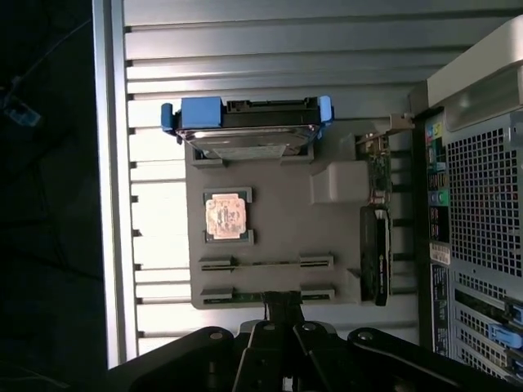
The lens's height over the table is 0.371 m.
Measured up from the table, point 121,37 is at 0.000 m.
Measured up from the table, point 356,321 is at 0.000 m.
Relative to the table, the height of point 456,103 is 0.075 m.
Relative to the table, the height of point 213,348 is 0.278 m.
